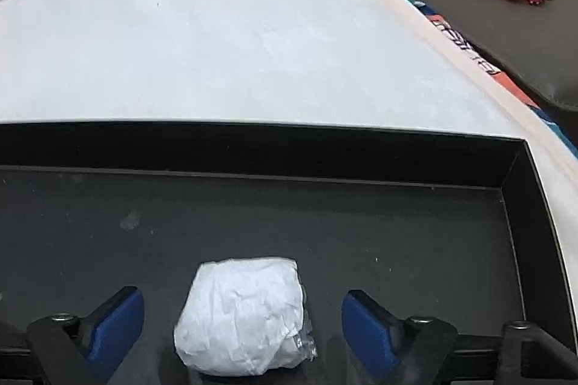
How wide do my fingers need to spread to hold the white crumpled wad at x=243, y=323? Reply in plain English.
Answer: A gripper closing on the white crumpled wad at x=243, y=323 needs an opening of about 4.5 centimeters.
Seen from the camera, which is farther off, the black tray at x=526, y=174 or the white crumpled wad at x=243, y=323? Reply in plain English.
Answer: Given the black tray at x=526, y=174 and the white crumpled wad at x=243, y=323, the farther one from the lens is the black tray.
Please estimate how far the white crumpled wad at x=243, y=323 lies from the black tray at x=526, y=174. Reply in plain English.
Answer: distance from the white crumpled wad at x=243, y=323 to the black tray at x=526, y=174 is roughly 13.6 centimeters
